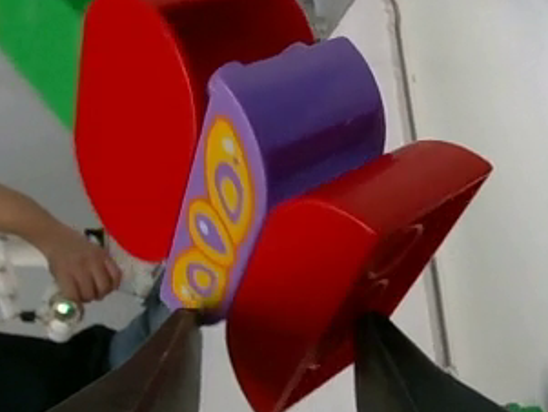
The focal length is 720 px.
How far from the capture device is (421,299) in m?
0.355

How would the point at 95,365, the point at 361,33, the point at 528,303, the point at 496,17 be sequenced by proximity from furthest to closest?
the point at 95,365, the point at 361,33, the point at 496,17, the point at 528,303

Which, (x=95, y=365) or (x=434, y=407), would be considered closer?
(x=434, y=407)

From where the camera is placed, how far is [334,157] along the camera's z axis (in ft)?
0.398

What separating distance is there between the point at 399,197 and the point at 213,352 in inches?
28.08

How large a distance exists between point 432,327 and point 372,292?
0.232 metres

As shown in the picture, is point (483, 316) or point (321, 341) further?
point (483, 316)

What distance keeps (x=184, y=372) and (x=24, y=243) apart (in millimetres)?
1010

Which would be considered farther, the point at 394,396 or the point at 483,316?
the point at 483,316

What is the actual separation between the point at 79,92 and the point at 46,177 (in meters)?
1.731

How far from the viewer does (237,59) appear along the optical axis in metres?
0.128

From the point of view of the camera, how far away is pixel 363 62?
125 millimetres

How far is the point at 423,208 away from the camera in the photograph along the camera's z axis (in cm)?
11.1

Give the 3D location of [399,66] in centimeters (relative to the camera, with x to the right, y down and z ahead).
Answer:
(6.8, -7.5, 38.7)

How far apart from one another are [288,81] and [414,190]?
2.7 cm

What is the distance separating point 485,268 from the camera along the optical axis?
0.312m

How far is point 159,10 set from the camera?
0.404ft

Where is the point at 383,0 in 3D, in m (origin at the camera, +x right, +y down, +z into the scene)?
(0.061, -0.113, 0.398)

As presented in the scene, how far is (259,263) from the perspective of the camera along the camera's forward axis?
0.405ft

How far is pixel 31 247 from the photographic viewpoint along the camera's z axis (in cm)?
106.0

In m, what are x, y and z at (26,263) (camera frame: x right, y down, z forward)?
(-0.358, 0.083, 1.042)

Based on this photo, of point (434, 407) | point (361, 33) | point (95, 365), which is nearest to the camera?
point (434, 407)
